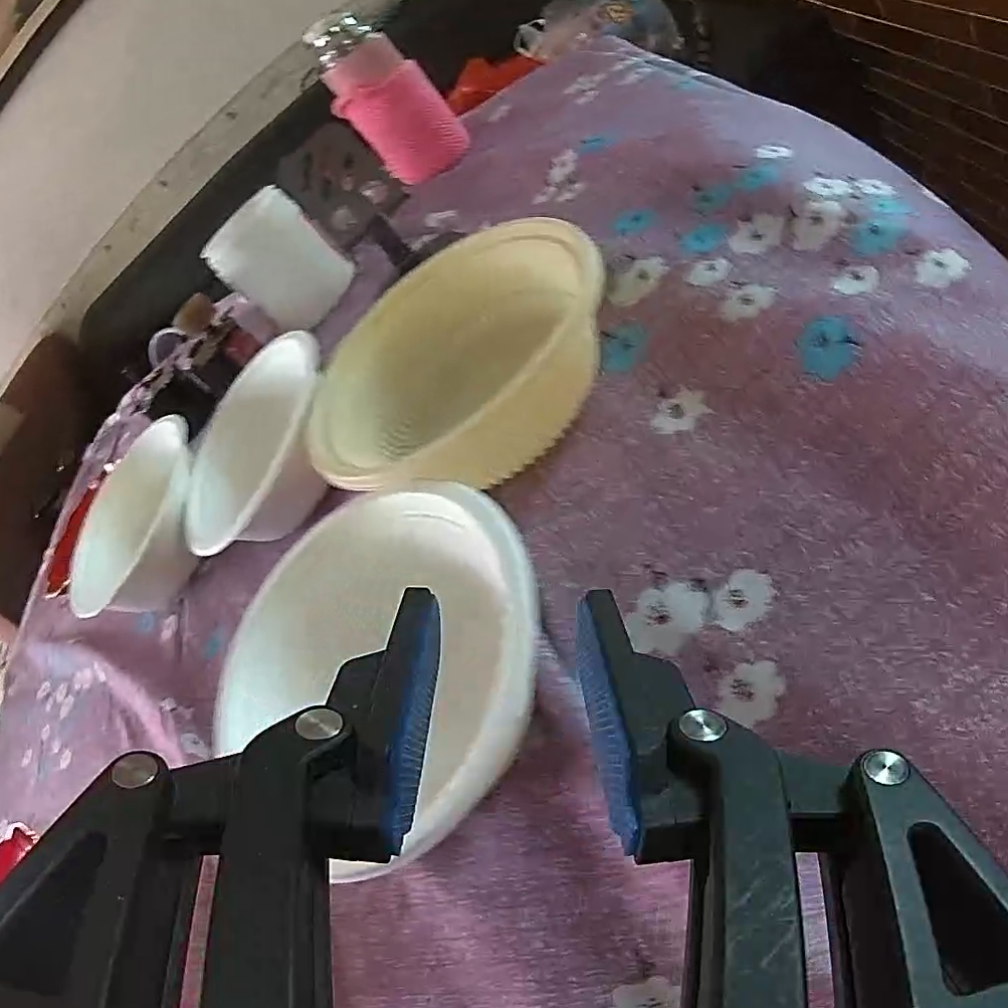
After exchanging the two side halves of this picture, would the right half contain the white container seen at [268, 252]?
yes

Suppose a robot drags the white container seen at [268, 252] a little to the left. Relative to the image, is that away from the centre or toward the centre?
away from the centre

